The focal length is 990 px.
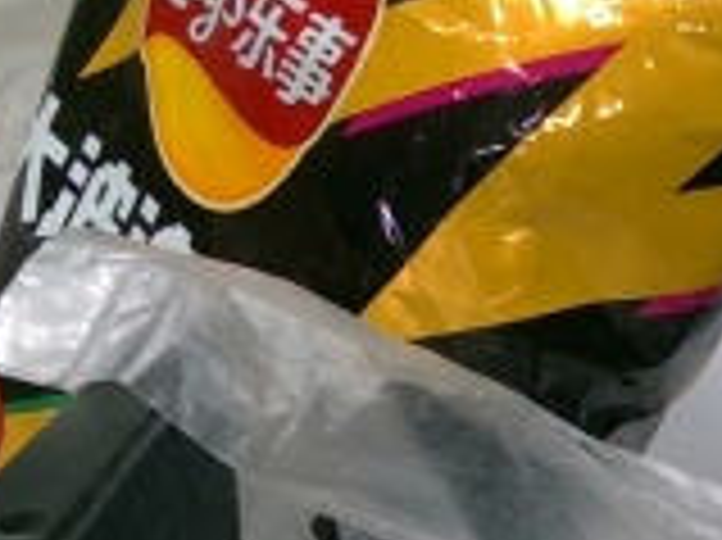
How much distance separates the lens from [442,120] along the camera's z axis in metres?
0.114

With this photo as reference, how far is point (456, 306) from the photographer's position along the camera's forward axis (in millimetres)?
113

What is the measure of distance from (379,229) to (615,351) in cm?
3.2

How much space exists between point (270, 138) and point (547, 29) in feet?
0.138

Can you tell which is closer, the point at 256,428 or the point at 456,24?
the point at 256,428

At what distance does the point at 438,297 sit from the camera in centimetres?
11.4

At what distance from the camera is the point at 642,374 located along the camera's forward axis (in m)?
0.096

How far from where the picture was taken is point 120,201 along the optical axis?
15.7cm

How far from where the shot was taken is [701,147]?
10.1cm

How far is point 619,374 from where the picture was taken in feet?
0.317

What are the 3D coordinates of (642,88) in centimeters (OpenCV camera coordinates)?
(3.0, -1.9, 10.2)

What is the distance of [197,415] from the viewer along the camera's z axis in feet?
0.282

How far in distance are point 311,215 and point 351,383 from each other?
45 mm

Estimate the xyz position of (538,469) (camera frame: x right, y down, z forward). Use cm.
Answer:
(1.7, 1.9, 9.2)

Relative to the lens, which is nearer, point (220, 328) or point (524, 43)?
point (220, 328)

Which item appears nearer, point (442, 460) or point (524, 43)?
point (442, 460)

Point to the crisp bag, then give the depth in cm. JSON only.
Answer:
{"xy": [488, 70], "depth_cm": 11.1}

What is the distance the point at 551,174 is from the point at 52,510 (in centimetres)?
6.2
